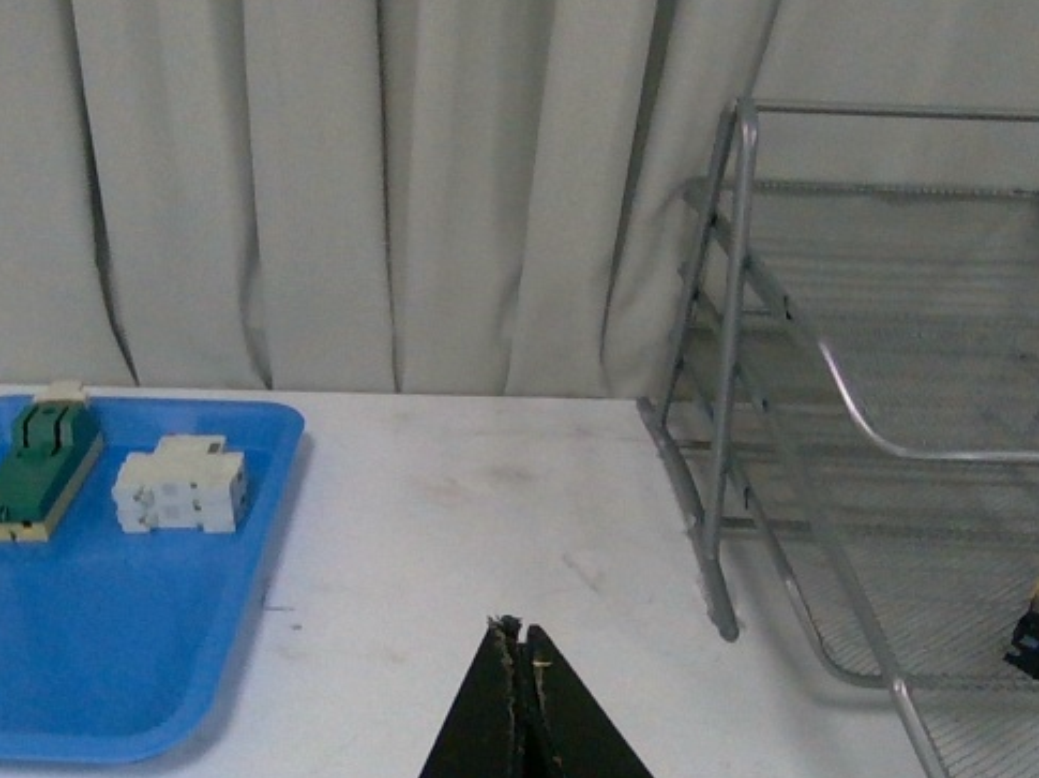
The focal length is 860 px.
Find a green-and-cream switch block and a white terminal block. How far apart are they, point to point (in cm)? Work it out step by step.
Green-and-cream switch block: pixel (37, 474), depth ≈ 55.9 cm
White terminal block: pixel (181, 491), depth ≈ 54.2 cm
Gap across the image ≈ 10.0 cm
Depth gap = 55.9 - 54.2 = 1.7 cm
Straight-line distance = √(gap across the image² + depth gap²) = √(10.0² + 1.7²) = 10.1 cm
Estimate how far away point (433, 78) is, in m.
0.577
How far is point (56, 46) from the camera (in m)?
0.580
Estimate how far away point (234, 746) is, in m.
0.411
